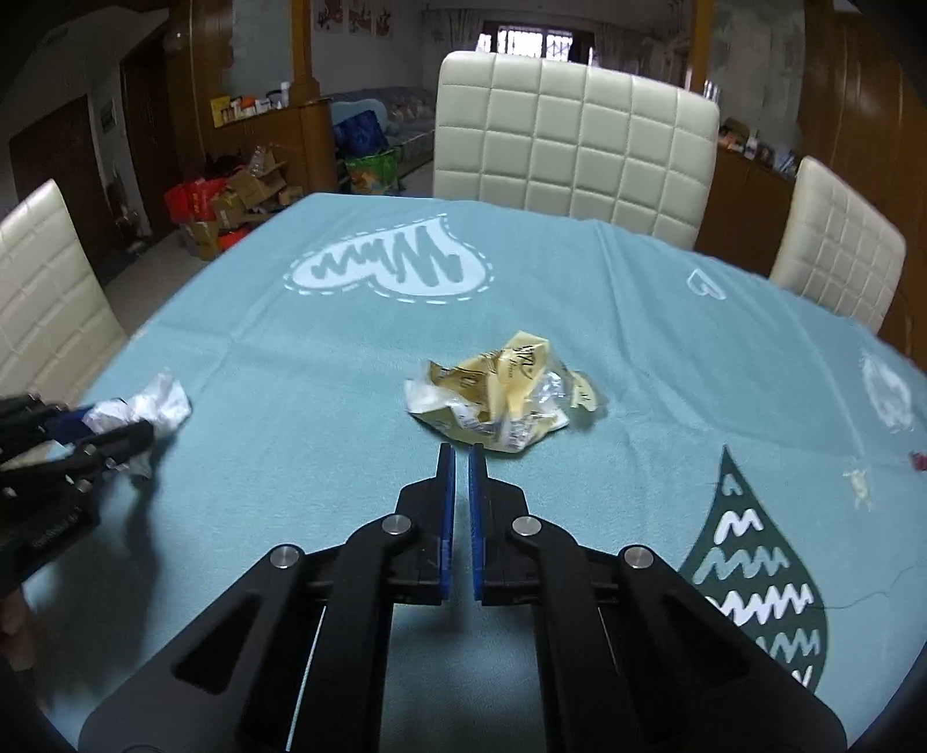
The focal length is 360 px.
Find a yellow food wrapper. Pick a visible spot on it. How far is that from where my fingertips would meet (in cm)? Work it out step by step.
Where the fingertips would meet: pixel (465, 470), depth: about 12.9 cm
Yellow food wrapper: pixel (503, 398), depth: about 14.8 cm
Forward = object depth - fingertip depth = 14.8 - 12.9 = 1.9 cm
Right of the fingertips: about 1.6 cm
Down from the fingertips: about -2.5 cm
Total distance = sqrt(forward^2 + right^2 + down^2) = sqrt(1.9^2 + 1.6^2 + (-2.5)^2) = 3.5 cm
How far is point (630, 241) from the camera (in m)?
0.330
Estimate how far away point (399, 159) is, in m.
2.410
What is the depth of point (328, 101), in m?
1.512
